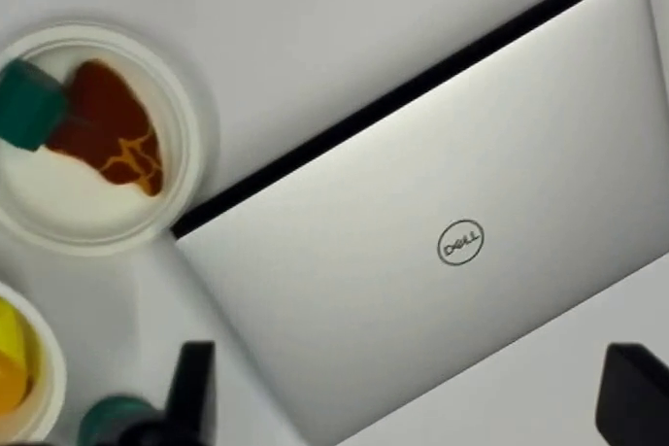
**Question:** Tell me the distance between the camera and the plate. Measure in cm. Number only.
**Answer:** 48.3

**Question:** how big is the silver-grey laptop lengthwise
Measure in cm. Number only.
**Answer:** 34.9

